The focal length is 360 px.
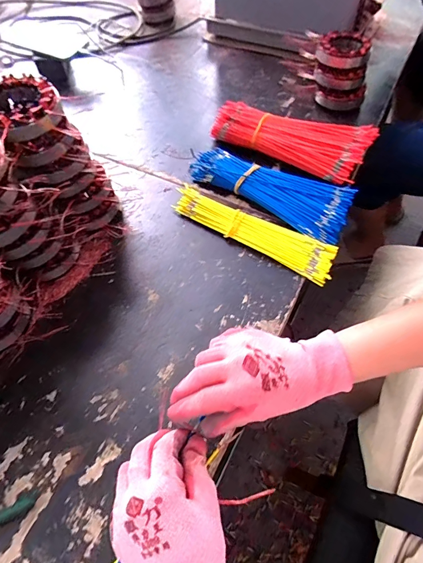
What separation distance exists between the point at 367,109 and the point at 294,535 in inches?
34.80

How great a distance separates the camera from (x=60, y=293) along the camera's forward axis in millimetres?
472

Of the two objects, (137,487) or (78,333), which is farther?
(78,333)

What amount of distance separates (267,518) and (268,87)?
0.911 metres

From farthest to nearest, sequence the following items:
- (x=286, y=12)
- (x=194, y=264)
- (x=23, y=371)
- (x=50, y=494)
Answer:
(x=286, y=12) → (x=194, y=264) → (x=23, y=371) → (x=50, y=494)

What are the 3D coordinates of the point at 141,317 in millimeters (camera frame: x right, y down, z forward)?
(-88, 46, 448)

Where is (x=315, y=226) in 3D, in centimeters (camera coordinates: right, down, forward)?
(14.3, -7.6, 49.1)

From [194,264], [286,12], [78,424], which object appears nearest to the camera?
[78,424]

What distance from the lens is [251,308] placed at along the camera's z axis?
0.441m

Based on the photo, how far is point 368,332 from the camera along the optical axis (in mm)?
344

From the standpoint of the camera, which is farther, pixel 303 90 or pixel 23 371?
pixel 303 90

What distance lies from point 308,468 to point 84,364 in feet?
2.123

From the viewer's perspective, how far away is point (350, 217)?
101.4cm

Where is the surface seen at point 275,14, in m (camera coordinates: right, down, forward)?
(0.148, -0.613, 0.818)

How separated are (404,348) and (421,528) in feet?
0.642

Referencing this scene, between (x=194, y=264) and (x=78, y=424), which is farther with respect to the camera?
(x=194, y=264)

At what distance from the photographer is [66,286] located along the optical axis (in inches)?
18.71

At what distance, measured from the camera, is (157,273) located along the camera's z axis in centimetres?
48.1

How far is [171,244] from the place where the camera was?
1.663ft

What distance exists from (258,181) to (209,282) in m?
0.174

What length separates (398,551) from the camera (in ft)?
1.257

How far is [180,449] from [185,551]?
6.9 centimetres

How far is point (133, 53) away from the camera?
798 mm
